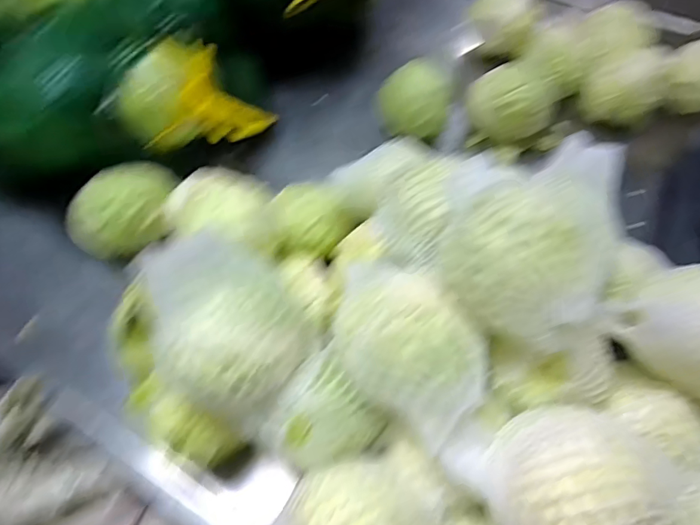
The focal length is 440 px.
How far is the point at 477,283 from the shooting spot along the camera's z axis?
34.5 cm

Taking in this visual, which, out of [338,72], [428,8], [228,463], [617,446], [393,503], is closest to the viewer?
[617,446]

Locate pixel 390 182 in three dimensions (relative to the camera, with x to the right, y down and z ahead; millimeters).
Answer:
(42, -81, 444)

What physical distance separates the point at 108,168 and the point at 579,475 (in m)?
0.594

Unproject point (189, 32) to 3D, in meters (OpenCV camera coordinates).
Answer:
(-0.187, -0.270, 0.537)

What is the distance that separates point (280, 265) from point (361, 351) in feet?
0.584

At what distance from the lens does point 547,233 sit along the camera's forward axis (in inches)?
12.66

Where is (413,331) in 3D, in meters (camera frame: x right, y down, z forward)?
(0.052, 0.056, 0.350)

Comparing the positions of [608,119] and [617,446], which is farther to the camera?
[608,119]

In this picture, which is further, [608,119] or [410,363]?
[608,119]

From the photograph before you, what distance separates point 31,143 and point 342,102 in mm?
430

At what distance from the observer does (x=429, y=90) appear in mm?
623

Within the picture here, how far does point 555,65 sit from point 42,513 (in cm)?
84.3

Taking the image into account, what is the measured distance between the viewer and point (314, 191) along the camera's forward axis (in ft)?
1.774

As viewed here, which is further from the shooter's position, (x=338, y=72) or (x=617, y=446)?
(x=338, y=72)

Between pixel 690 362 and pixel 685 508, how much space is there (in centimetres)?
12.0

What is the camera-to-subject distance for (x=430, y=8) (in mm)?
1009

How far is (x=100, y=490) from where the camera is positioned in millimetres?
472

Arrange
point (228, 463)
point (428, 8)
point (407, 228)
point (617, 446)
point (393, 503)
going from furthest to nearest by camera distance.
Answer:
point (428, 8) → point (228, 463) → point (407, 228) → point (393, 503) → point (617, 446)

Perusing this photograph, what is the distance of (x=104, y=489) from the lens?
47.3 centimetres

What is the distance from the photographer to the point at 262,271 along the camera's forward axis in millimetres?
377

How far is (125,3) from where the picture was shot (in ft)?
1.757

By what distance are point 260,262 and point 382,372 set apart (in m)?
0.137
